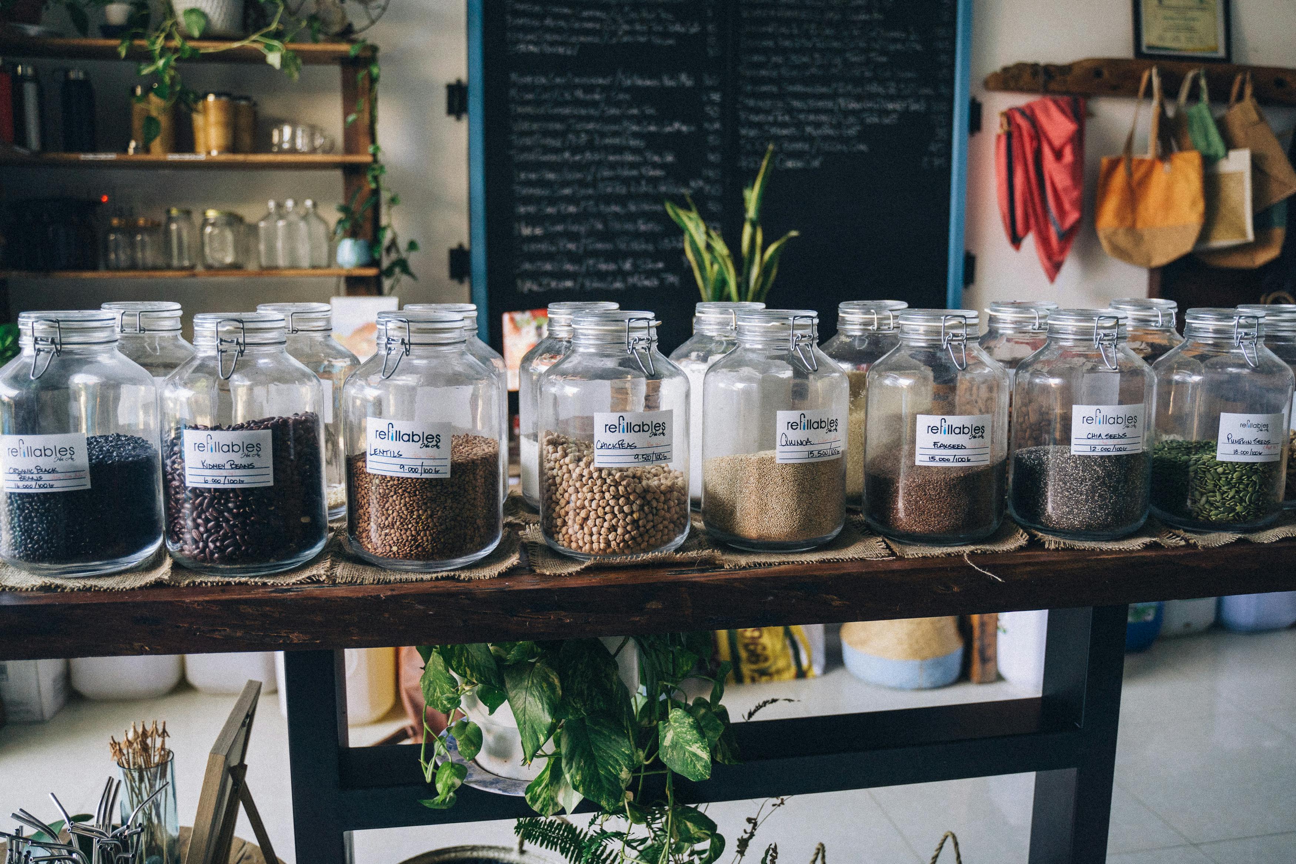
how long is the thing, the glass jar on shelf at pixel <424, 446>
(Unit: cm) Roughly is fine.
Roughly 28 centimetres.
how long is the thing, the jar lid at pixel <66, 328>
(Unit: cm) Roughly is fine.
Roughly 10 centimetres.
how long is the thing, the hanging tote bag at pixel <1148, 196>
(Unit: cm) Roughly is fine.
Roughly 59 centimetres.
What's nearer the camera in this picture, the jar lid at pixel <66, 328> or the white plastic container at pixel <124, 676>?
The jar lid is in front.
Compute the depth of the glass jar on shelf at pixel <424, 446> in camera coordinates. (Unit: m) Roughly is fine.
1.38 metres.
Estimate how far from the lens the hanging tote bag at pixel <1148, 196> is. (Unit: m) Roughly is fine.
3.83 metres from the camera.
